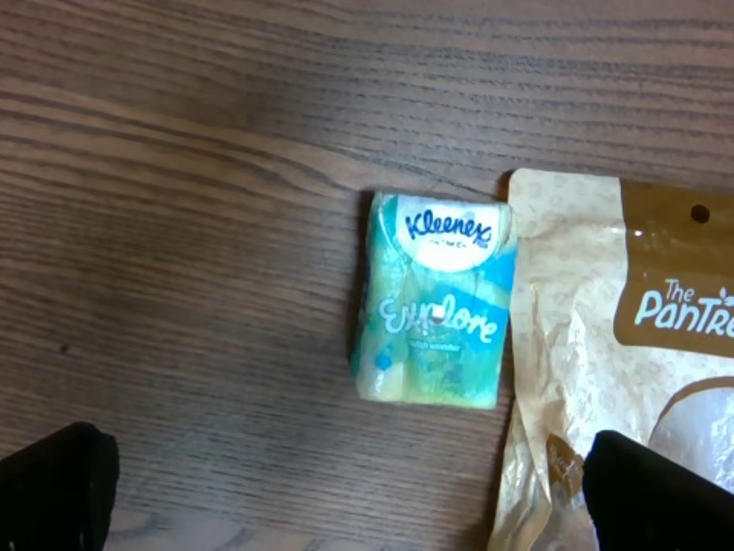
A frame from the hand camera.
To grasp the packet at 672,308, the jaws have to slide right.
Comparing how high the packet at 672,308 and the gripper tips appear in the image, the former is higher.
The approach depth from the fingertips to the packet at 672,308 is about 9.0 cm.
